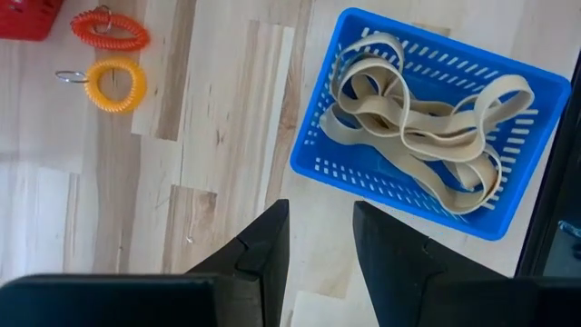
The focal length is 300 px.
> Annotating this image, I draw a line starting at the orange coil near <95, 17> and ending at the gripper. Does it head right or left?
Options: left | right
right
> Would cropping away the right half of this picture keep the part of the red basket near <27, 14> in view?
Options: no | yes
yes
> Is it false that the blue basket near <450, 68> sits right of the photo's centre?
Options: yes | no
no
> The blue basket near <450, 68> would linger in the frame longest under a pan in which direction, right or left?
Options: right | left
right
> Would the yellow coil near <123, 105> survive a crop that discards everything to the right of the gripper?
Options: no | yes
yes
